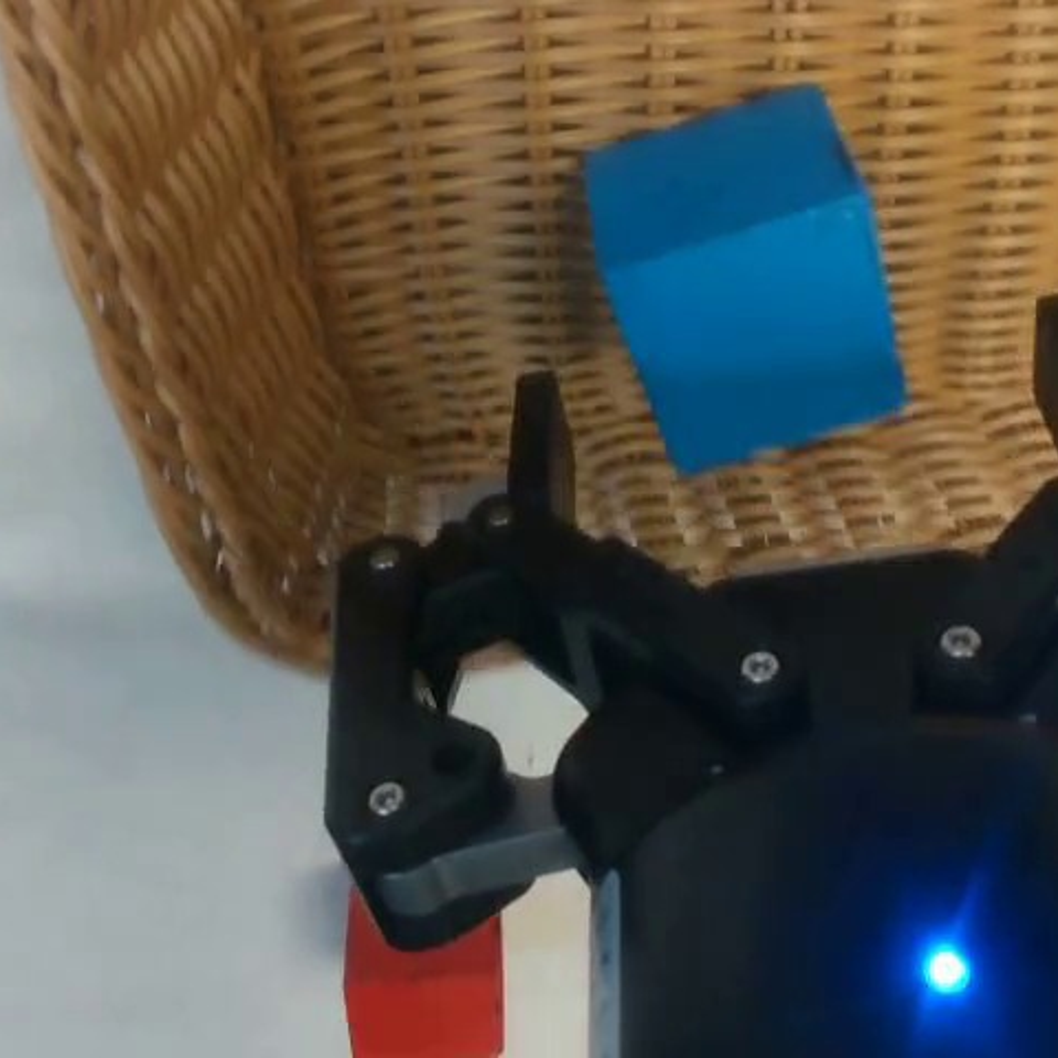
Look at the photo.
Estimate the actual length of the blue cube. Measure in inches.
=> about 2.7 in
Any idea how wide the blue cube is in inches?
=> about 1.9 in
